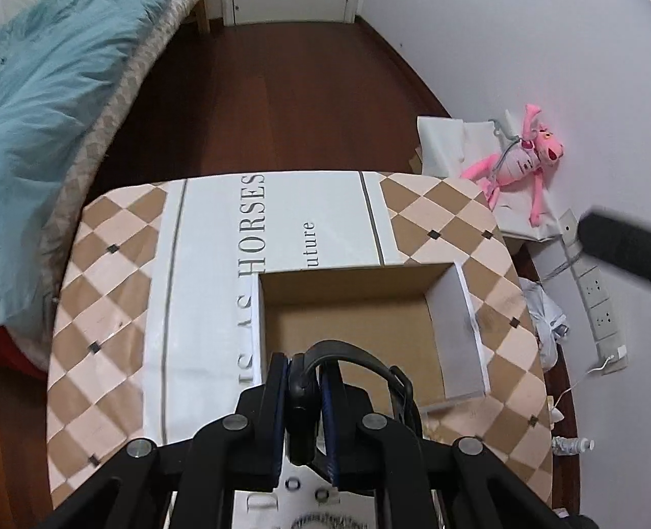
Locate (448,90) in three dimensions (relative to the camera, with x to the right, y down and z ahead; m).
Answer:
(0.530, -0.734, 1.099)

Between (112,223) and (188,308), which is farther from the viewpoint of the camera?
(112,223)

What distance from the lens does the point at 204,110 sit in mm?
1117

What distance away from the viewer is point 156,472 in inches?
2.22

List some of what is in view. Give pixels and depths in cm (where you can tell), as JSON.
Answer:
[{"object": "black strap-like band", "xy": [353, 357]}, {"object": "table", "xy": [105, 301], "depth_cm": 27.6}, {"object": "open cardboard box", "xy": [350, 331], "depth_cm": 29.4}]

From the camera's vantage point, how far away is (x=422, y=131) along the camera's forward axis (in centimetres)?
87.5

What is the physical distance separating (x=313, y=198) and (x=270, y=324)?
16.1cm

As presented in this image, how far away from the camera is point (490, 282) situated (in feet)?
1.12

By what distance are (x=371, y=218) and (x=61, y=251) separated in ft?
1.47

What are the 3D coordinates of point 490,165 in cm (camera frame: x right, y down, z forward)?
(47.0, -28.3, 76.8)

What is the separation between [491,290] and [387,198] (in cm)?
17.1

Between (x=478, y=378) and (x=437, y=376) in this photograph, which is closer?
(x=478, y=378)

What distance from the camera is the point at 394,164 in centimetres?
106.5

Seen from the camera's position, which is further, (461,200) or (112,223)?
(461,200)

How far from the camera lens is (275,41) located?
151.5cm

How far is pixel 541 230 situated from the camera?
0.73 metres

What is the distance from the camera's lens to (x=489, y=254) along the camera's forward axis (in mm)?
361

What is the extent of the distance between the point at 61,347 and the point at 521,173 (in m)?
1.01
